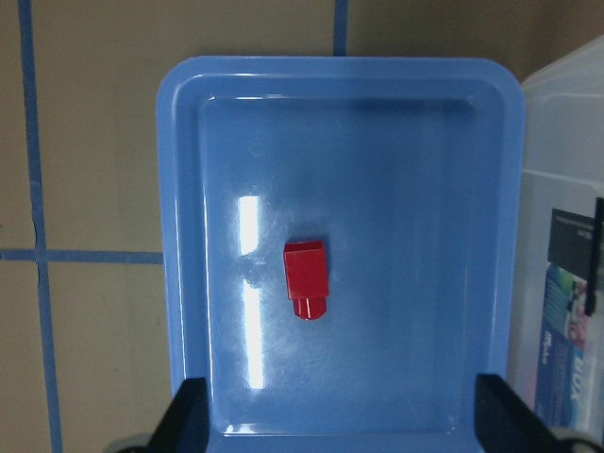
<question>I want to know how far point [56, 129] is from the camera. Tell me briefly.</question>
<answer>Point [56, 129] sits 32.1 cm from the camera.</answer>
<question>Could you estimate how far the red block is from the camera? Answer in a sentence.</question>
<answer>The distance between the camera and the red block comes out to 31.5 cm.</answer>
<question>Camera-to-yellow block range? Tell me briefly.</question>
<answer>I don't see a yellow block.</answer>
